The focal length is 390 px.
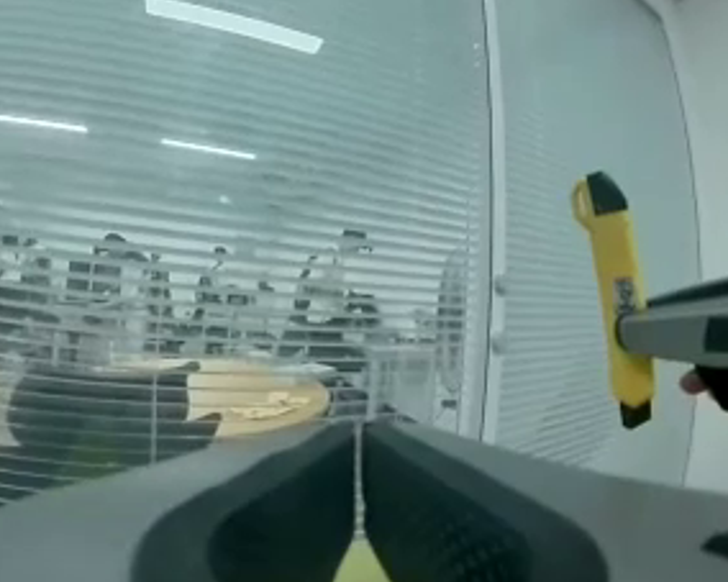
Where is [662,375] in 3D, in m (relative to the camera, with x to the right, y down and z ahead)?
(0.871, 0.270, 0.982)

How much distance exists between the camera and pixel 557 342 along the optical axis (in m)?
0.754

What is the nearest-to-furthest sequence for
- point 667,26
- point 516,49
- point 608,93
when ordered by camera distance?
point 516,49
point 608,93
point 667,26

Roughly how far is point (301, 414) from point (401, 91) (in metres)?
0.548

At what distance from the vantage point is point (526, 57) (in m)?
0.735

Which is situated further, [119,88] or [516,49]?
[516,49]

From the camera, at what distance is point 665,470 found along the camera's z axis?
1.028 metres

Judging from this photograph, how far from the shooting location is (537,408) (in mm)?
730

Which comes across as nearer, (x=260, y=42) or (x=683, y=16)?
(x=260, y=42)

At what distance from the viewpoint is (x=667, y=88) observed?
1.090 m

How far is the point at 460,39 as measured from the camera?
0.660 metres

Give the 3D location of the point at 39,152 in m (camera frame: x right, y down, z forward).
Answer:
(-0.425, -0.169, 0.391)

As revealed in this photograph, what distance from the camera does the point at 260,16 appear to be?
1.646 ft

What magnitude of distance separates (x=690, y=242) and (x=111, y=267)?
158.3cm

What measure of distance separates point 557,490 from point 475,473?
0.018 metres

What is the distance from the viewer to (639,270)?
210 mm

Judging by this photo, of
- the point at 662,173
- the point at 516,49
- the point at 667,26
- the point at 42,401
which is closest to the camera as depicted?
the point at 42,401

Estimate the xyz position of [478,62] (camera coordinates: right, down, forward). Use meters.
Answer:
(0.234, -0.453, 0.676)

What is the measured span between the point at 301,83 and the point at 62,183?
37.1 cm

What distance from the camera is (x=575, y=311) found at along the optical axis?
2.567ft

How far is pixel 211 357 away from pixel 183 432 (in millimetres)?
113

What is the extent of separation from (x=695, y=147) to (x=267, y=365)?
1.668 metres

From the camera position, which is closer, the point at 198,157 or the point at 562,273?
the point at 198,157
